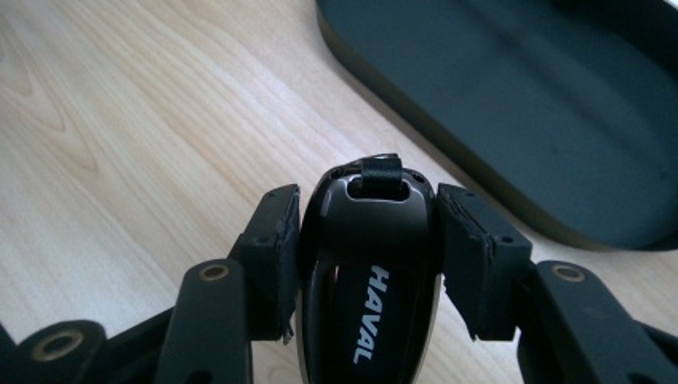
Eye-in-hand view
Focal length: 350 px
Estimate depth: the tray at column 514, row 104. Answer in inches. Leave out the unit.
9.1

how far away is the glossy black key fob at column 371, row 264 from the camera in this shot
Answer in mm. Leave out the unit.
88

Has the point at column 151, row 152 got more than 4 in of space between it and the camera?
yes

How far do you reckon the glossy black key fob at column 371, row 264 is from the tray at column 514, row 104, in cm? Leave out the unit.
19.5

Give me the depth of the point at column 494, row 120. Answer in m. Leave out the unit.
0.229

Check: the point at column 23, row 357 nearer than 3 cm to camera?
no

